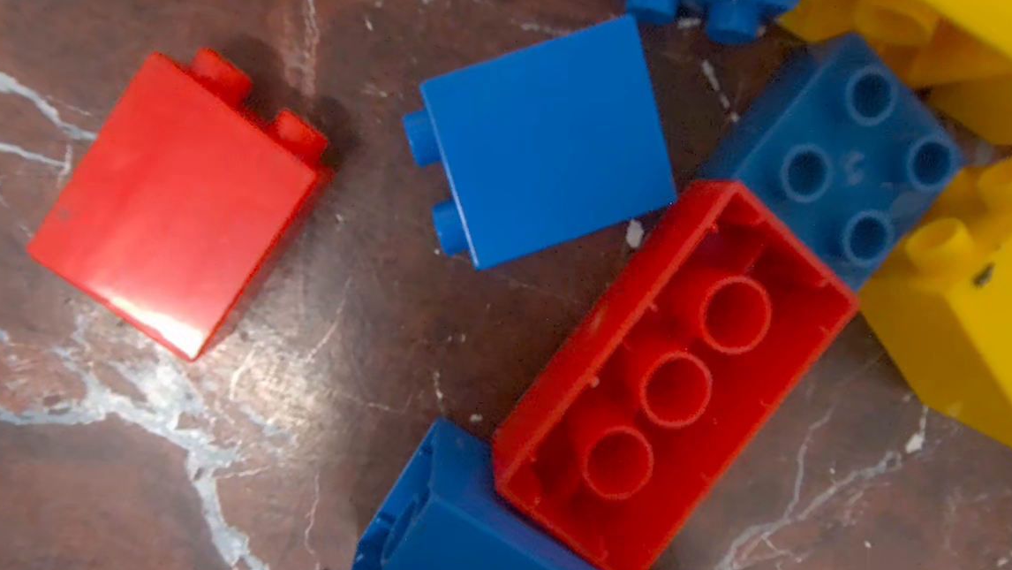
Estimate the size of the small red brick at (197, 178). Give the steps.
Actual size ≈ 4.0 cm
Edge pixels: (108, 308), (247, 107)
Apparent size = √((247 − 108)² + (308 − 107)²) = 244 px
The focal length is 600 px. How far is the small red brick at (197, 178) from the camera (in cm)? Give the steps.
Distance from the camera = focal length × actual size / apparent size = 600 × 4.0 / 244 = 9.8 cm
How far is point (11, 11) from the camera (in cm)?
10.7
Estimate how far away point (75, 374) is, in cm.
11.7
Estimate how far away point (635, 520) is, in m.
0.111
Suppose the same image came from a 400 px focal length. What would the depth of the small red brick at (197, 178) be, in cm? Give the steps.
Distance from the camera = focal length × actual size / apparent size = 400 × 4.0 / 244 = 6.6 cm
